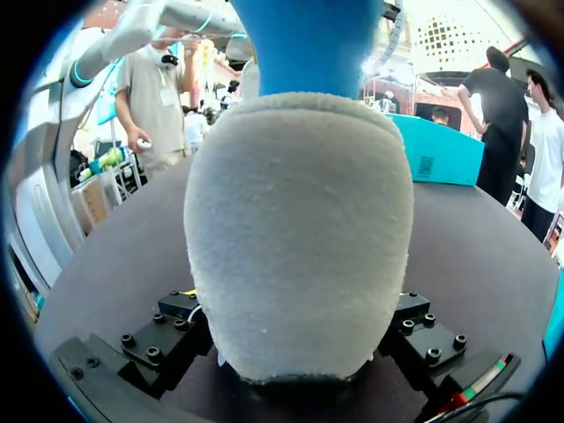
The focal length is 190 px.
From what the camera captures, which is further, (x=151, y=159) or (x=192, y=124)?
(x=192, y=124)

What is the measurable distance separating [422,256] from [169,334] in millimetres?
213

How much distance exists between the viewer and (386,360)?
0.262 ft

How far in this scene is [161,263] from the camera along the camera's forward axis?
15.1cm

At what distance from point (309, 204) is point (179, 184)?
0.396m

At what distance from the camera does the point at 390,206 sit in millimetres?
45

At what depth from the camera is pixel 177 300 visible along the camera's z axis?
6.7 centimetres

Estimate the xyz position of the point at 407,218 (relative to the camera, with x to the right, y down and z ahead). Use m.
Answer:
(0.034, 0.001, 0.048)

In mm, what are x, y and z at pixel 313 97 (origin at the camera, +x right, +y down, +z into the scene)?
(5, -30, 40)

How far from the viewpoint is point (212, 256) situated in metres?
0.046

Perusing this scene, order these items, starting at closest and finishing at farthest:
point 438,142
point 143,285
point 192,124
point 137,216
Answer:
1. point 143,285
2. point 137,216
3. point 438,142
4. point 192,124

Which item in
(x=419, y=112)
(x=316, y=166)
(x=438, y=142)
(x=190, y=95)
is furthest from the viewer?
(x=419, y=112)

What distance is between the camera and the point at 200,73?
304.6cm

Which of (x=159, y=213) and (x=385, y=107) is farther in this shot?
(x=385, y=107)

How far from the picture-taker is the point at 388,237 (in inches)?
1.80

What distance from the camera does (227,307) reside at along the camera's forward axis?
46 millimetres

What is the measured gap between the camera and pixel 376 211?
44 millimetres

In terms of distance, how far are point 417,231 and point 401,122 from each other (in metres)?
0.267

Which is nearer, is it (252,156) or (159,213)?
(252,156)

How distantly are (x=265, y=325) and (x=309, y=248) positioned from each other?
2.5cm

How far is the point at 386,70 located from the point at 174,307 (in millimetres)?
6769

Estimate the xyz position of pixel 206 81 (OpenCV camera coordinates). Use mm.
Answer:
(-2167, -3328, 3279)

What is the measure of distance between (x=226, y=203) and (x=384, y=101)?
188.35 inches
